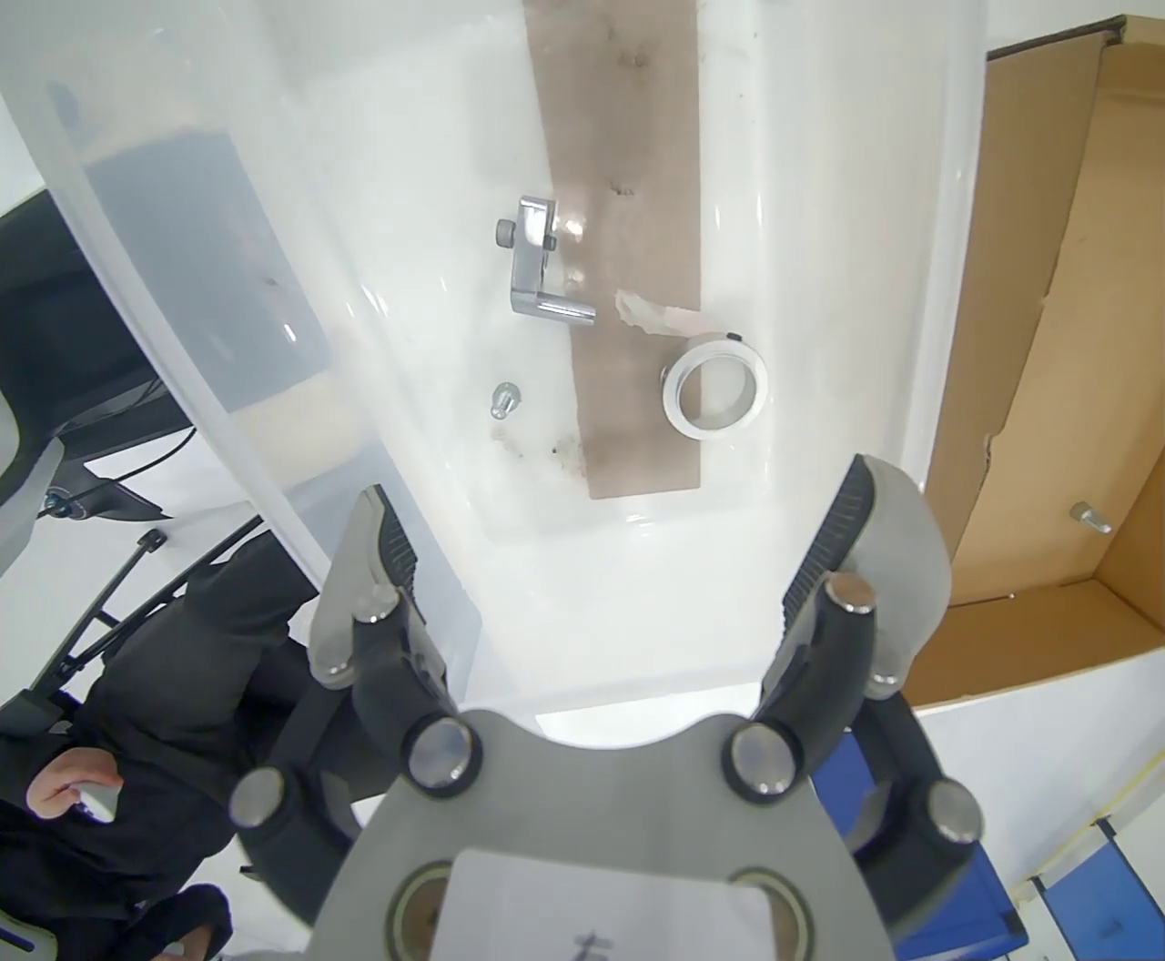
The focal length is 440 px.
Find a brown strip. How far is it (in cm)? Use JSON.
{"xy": [628, 180], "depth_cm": 16.6}
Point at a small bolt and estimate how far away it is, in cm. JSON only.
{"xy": [502, 396], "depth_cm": 20.4}
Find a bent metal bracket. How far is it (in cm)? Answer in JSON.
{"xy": [536, 267], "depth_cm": 16.3}
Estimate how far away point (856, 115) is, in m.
0.16
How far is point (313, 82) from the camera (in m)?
0.14
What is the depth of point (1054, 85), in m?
0.12
